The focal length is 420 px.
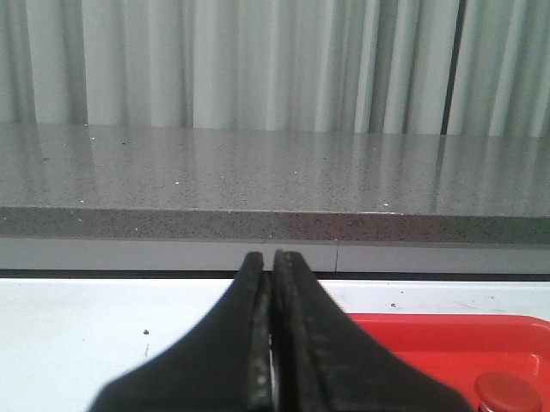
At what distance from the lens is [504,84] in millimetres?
1139

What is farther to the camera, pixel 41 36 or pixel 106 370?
pixel 41 36

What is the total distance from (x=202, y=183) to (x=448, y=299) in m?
0.372

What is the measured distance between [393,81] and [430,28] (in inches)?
6.30

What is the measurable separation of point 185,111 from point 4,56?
1.513ft

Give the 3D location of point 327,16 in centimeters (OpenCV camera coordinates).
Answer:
(13.0, -42.4, 105.4)

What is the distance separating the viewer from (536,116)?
1.173 m

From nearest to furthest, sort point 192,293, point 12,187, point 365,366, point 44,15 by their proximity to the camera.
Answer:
point 365,366 → point 192,293 → point 12,187 → point 44,15

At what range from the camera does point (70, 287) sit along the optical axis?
0.523 m

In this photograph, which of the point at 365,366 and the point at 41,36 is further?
the point at 41,36

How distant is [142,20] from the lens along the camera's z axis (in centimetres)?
106.5

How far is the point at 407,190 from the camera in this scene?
62.9 cm

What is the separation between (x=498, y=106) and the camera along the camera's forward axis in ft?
3.798

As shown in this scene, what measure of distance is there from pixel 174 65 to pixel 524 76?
946 mm

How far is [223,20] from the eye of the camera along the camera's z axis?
3.501 ft

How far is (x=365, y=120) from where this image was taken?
1162 mm

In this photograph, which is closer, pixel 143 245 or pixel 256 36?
pixel 143 245

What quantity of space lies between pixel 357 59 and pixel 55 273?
880 millimetres

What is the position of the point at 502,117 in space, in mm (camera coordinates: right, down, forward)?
(623, -192, 1168)

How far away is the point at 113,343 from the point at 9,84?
37.74 inches

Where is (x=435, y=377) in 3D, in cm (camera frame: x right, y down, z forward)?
(14.5, 17.3, 38.5)

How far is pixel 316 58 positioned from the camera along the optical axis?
1.105 m

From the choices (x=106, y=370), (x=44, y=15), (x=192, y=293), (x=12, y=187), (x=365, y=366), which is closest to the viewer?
(x=365, y=366)
